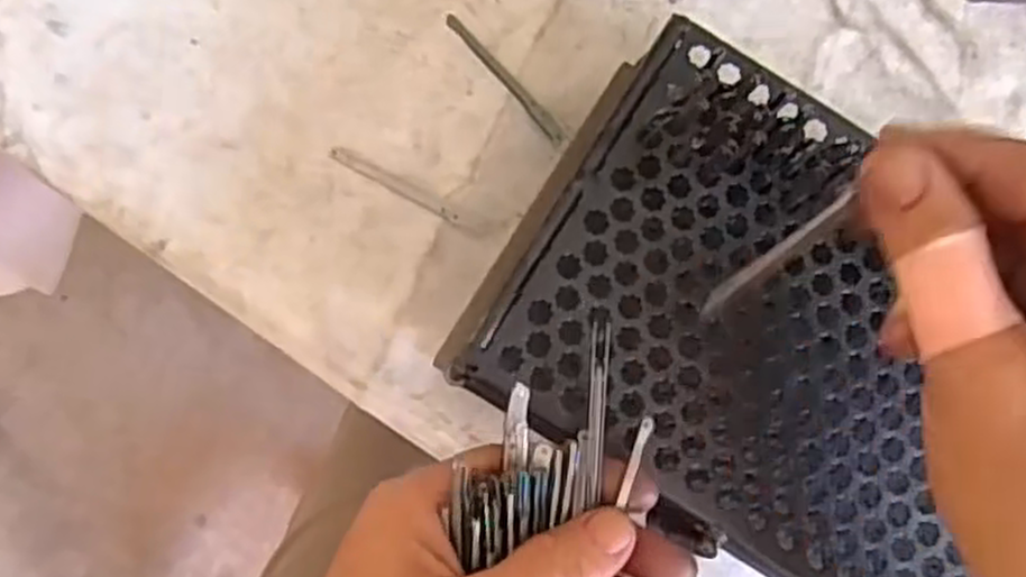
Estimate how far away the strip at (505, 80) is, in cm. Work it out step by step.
Endpoints: (448, 13), (563, 143)
Actual size: about 6.8 cm
Size in the image = sqrt((563 - 448)^2 + (143 - 13)^2) = 174 px
Focal length: about 900 px
Distance from the camera = focal length * actual size / size in the image = 900 * 6.8 / 174 = 35.2 cm
